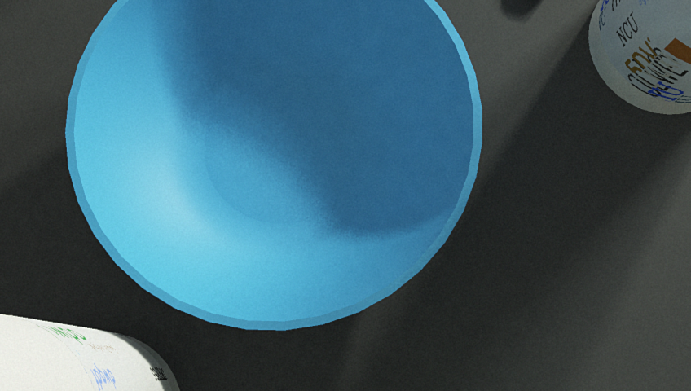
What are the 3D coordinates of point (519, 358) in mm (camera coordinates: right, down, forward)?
(66, 62, 321)

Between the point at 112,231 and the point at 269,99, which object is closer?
the point at 112,231

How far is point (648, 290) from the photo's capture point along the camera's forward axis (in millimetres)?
326

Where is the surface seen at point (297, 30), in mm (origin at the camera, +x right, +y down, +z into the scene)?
(-19, -66, 337)

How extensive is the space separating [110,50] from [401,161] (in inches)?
4.57

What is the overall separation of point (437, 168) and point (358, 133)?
0.039 m

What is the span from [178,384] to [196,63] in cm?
12.5

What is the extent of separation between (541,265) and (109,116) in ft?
0.570

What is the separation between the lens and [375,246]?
0.312 metres

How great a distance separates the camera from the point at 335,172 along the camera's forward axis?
0.331 m

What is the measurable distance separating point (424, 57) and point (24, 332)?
181 millimetres

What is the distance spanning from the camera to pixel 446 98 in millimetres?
312

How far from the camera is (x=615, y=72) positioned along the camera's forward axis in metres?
0.331

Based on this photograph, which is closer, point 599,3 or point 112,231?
point 112,231

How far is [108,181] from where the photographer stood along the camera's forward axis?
0.306 metres

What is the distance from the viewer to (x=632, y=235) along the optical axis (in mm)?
330

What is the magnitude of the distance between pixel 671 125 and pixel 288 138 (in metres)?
0.154

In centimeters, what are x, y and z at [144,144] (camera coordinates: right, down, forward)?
(-7.7, -2.0, 32.3)

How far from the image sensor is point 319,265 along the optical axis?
315 mm

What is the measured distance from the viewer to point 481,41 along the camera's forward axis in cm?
34.7
